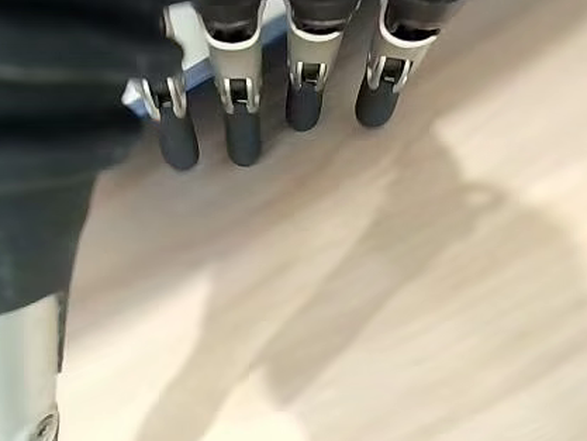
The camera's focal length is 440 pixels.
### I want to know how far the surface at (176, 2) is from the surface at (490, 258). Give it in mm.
Estimated: 119 millimeters.

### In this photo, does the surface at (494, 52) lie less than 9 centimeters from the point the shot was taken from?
No.

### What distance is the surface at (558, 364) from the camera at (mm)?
Maybe 131 millimeters.

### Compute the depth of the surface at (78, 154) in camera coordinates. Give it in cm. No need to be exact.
Its depth is about 6 centimeters.

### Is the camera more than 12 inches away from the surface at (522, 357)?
No.

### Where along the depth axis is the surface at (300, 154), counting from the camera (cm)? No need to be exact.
About 17 centimeters from the camera.

